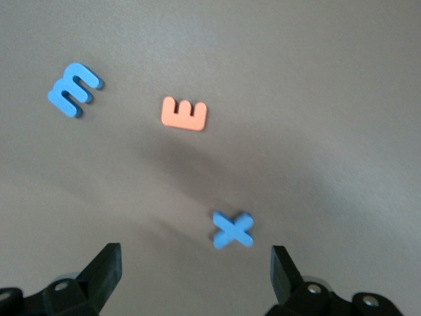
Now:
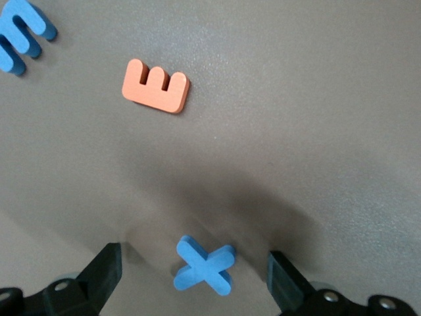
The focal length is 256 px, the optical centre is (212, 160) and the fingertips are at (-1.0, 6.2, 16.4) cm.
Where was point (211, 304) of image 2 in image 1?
[241, 254]
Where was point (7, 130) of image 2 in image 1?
[72, 158]
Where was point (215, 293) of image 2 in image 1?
[243, 246]
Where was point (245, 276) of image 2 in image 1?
[261, 231]
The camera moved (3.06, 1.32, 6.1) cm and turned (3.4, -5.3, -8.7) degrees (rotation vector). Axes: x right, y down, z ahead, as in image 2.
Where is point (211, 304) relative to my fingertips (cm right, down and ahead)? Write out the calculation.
Match in image 1: (241, 254)
Lens distortion: small
Without the rotation = (241, 254) rotated by (-3.4, 5.3, 8.7) degrees = (250, 278)
Disparity in x = 250 - 211 = 39 px
Pixels from centre = 250 - 212 = 38 px
Depth = (focal length * move right - pixels from centre * move ahead) / disparity = (256 * 3.06 - 38 * 6.1) / 39 = (783.36 - 231.8) / 39 = 551.56 / 39 = 14.1 cm
Right of the camera = (x - centre x) * depth / focal length = (211 - 212) * 14.1 / 256 = -0.1 cm
Down from the camera = (y - centre y) * depth / focal length = (304 - 160) * 14.1 / 256 = 7.9 cm
From the fingertips = (right, down, depth) - fingertips = (-0.1, 7.9, 14.1) - (-1.0, 6.2, 16.4) = (0.9, 1.7, -2.3) cm
Would the fingertips close on that exact spot? maybe
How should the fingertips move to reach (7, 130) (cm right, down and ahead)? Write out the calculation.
Match in image 1: (72, 158)
Lens distortion: small
Without the rotation = (72, 158) rotated by (-3.4, 5.3, 8.7) degrees = (102, 154)
Disparity in x = 102 - 7 = 95 px
Pixels from centre = 102 - 212 = -110 px
Depth = (focal length * move right - pixels from centre * move ahead) / disparity = (256 * 3.06 - (-110) * 6.1) / 95 = (783.36 - (-671)) / 95 = 1454.36 / 95 = 15.3 cm
Right of the camera ≈ -12.4 cm
Down from the camera ≈ -1.9 cm
From the fingertips = (right, down, depth) - fingertips = (-12.4, -1.9, 15.3) - (-1.0, 6.2, 16.4) = (-11.4, -8.1, -1.1) cm
Would the fingertips close on that exact spot? no
